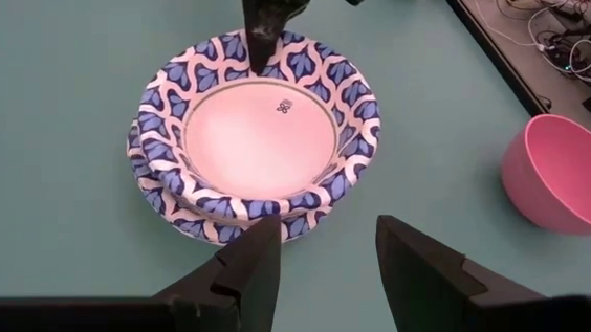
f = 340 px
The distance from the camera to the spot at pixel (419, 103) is 0.462 metres.
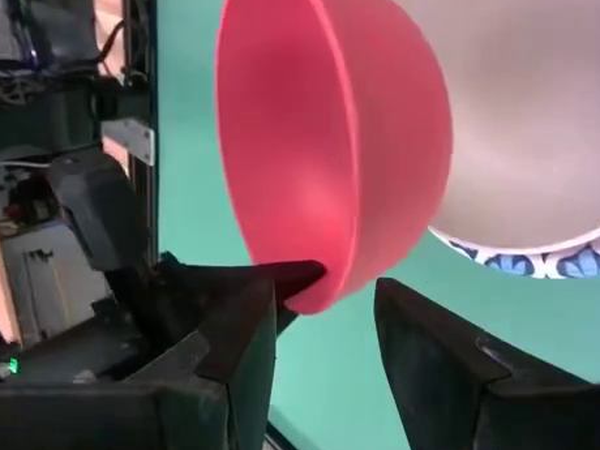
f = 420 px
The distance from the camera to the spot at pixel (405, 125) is 0.142 metres.
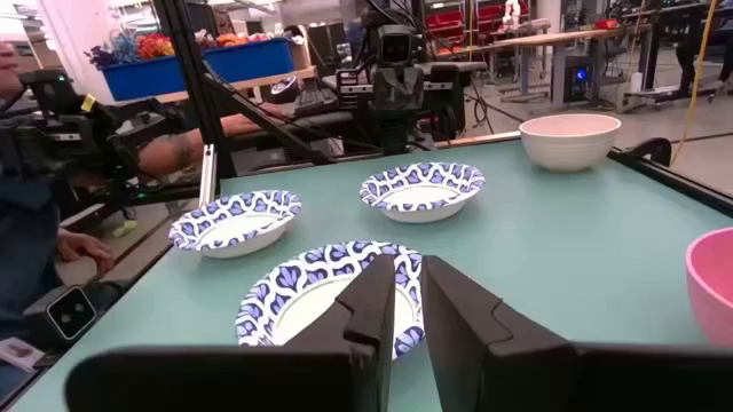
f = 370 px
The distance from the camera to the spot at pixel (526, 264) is 0.376 metres.
